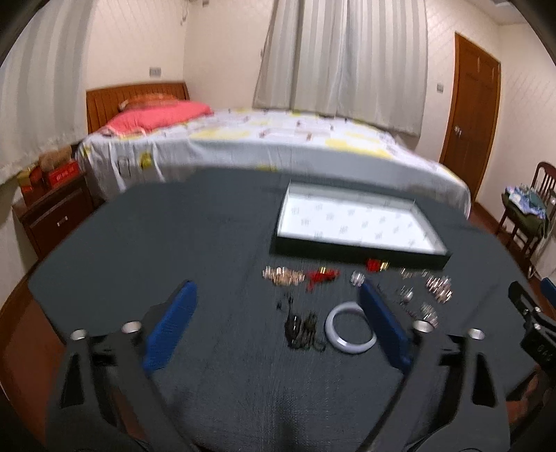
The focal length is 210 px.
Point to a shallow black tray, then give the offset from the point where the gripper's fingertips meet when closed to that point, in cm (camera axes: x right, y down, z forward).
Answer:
(357,256), offset (12.5, 1.5, 18.9)

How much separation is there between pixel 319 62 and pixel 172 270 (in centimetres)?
202.9

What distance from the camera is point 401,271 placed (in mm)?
309

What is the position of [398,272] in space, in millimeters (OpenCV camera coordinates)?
(197, 78, 308)

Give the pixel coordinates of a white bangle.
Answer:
(349, 330)

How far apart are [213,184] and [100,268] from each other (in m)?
0.354

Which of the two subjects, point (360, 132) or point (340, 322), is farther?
point (360, 132)

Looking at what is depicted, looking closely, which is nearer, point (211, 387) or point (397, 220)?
point (211, 387)

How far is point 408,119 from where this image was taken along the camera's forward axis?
63.45 inches

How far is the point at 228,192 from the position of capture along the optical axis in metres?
0.499

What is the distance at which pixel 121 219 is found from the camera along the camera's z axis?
1.252ft

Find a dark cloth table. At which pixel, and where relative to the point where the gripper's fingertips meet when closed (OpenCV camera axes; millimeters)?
[167,243], offset (-191, -3, 203)

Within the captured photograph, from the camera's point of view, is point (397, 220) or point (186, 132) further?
point (186, 132)

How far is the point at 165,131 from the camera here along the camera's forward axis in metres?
0.940

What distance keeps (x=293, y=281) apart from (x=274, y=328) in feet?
0.258

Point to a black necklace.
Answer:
(302,328)

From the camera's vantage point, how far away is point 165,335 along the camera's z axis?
72 millimetres

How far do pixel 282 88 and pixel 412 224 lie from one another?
1838 mm

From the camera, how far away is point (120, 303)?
220mm

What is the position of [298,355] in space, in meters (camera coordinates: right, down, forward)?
(0.021, 0.140, 0.199)

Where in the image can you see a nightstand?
[55, 215]

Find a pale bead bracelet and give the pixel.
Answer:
[283, 276]

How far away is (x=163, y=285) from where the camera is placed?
26.0cm
